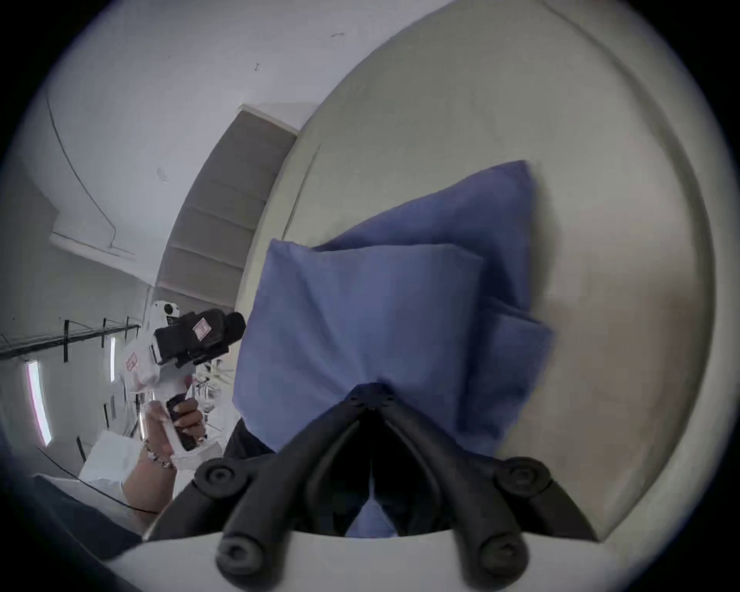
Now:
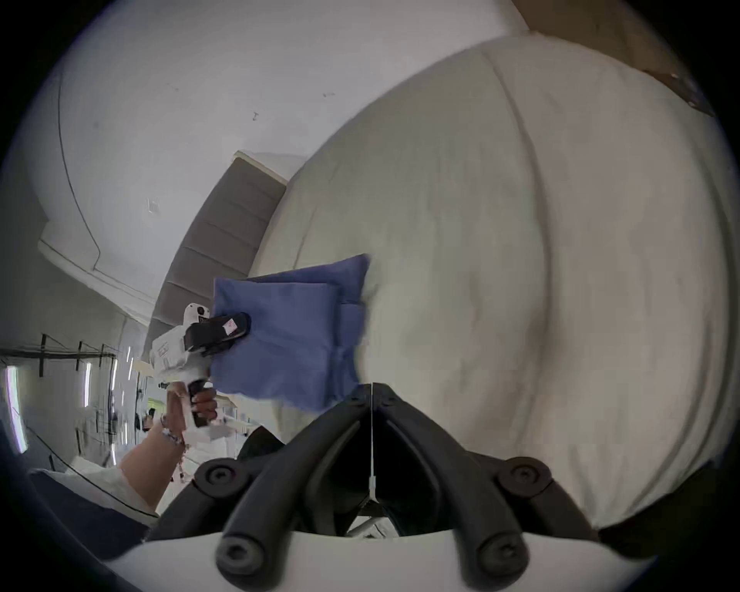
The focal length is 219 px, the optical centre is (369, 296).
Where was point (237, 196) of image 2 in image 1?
[242, 150]
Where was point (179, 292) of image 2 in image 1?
[183, 256]
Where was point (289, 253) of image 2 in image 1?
[292, 202]
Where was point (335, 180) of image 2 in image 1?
[344, 115]
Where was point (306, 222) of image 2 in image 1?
[311, 166]
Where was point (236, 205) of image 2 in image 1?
[242, 159]
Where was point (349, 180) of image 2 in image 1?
[358, 111]
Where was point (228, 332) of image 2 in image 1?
moved
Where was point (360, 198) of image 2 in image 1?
[370, 126]
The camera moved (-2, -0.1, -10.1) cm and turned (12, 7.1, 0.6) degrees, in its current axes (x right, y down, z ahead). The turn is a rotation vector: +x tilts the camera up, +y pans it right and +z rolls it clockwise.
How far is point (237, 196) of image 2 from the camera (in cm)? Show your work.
Match in image 1: (242, 150)
Lens distortion: too large to triangulate
Depth by eye ≈ 86.9 cm
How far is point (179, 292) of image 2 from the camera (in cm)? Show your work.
Match in image 1: (183, 256)
Lens distortion: too large to triangulate
Depth by eye ≈ 64.2 cm
